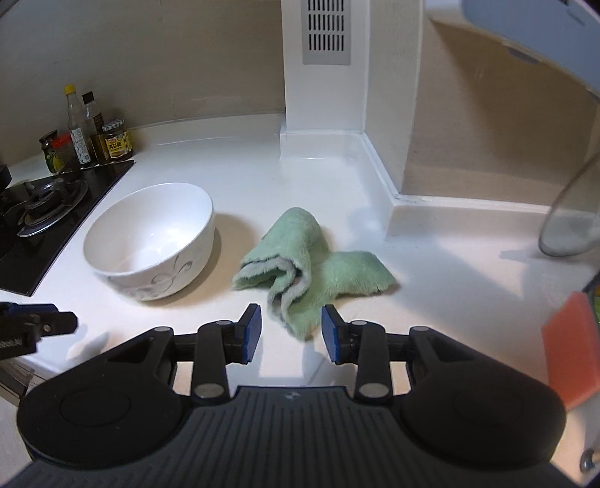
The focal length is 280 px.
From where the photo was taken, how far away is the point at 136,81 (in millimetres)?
531

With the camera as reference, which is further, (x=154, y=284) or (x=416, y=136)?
(x=416, y=136)

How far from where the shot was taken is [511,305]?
10.48 inches

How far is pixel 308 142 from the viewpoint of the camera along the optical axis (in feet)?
1.684

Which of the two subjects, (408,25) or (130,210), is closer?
(408,25)

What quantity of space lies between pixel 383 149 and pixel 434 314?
0.798ft

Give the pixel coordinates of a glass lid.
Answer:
(572,221)

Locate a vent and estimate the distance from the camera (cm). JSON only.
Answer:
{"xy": [326, 30], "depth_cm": 37.5}

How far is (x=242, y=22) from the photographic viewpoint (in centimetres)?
46.3

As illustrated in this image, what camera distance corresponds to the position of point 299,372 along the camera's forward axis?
0.227m

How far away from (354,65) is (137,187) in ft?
1.548

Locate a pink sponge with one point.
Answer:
[572,350]

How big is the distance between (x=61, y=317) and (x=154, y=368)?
192 mm

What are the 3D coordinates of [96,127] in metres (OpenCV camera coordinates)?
(-0.508, -0.291, 0.520)

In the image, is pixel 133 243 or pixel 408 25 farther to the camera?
pixel 133 243

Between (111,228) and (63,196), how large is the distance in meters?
0.286

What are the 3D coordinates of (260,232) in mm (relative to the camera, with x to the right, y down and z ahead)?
(-53, -16, 372)

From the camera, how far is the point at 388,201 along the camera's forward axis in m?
0.337

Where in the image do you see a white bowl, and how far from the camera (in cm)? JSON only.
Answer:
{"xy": [151, 240], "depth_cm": 33.8}

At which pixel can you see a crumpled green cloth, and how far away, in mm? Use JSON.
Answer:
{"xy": [304, 271], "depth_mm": 232}

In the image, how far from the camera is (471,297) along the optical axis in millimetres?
280

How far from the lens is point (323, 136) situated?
505 mm
